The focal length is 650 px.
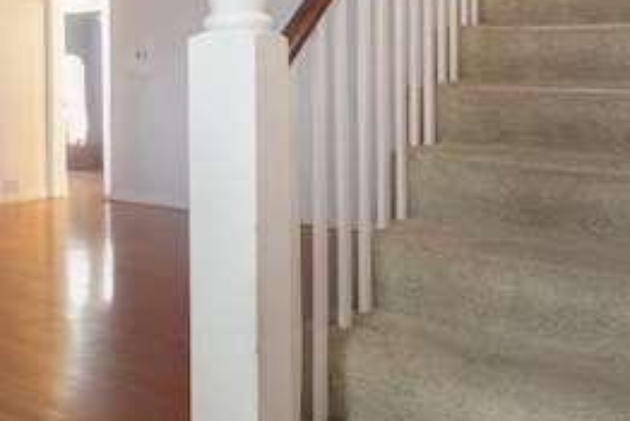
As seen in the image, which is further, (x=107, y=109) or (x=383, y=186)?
(x=107, y=109)

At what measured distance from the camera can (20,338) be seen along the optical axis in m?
2.66

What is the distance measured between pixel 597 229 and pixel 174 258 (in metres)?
2.65

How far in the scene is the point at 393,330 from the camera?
1.73m

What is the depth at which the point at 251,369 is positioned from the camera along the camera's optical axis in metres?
1.21

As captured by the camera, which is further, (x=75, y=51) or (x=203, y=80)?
(x=75, y=51)

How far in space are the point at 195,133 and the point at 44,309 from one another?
7.33 feet

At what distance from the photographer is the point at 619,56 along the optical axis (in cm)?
220

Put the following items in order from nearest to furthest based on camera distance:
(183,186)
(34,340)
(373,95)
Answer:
1. (373,95)
2. (34,340)
3. (183,186)

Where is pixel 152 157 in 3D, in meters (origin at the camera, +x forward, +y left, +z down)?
(5.60, 1.44, -0.46)

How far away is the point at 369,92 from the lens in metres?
1.69

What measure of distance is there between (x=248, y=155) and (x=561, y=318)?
0.93 meters

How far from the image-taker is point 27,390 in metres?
2.26

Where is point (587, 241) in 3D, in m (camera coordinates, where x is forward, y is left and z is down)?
(1.89, -0.65, 0.06)

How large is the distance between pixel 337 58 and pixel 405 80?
555 millimetres

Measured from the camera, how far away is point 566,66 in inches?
88.8

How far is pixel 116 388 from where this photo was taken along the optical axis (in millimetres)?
2357

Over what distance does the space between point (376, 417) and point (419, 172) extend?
2.35 feet

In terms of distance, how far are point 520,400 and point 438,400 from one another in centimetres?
16

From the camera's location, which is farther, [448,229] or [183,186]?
[183,186]

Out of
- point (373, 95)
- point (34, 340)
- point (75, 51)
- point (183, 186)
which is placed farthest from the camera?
point (75, 51)

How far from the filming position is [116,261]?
3.87m

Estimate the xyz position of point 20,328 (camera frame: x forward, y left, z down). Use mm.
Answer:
(2762, 1295, 527)
